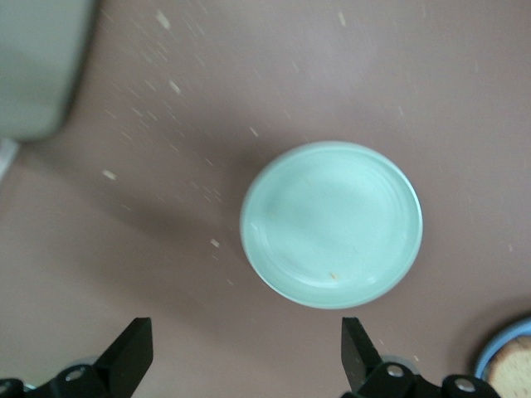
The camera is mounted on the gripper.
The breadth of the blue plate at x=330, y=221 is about 202 millimetres.
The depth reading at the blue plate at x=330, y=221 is 376 millimetres.
